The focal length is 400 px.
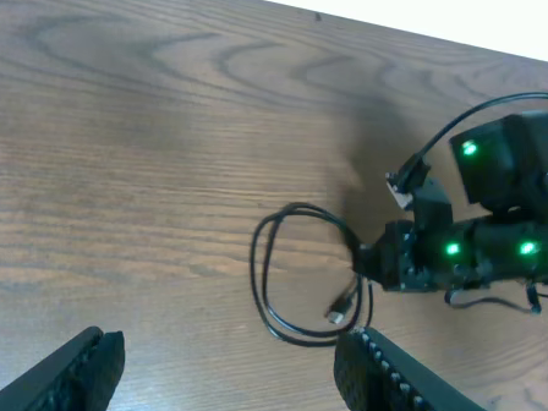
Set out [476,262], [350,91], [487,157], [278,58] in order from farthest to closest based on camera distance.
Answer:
[350,91] → [278,58] → [476,262] → [487,157]

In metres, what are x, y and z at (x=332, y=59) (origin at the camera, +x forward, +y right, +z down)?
(0.554, 0.077, -0.199)

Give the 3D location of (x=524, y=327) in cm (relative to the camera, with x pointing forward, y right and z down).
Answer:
(59.7, 35.2, 17.3)

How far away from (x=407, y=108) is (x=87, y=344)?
0.593 metres

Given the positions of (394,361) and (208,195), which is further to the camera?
(208,195)

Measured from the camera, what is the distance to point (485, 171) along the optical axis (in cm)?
32.8

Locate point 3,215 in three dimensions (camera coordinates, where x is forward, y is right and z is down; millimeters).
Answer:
(325, -239, 9)

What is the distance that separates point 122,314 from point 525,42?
30.97 inches

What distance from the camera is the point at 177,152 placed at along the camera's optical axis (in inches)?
16.43

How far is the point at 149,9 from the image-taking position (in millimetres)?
443

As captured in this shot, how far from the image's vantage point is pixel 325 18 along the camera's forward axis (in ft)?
1.865

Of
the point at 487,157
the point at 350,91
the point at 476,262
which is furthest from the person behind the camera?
the point at 350,91

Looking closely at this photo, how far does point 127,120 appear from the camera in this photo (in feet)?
1.310

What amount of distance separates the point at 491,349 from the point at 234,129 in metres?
0.446

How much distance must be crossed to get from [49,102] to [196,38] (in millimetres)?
185

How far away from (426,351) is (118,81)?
1.570 ft

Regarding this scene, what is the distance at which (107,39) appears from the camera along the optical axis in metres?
0.410

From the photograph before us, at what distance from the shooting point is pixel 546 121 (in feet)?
1.043

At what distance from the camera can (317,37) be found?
55.2 centimetres

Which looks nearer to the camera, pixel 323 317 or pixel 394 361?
pixel 394 361

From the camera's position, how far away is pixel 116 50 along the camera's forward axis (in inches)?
16.23

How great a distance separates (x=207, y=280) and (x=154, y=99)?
0.201m
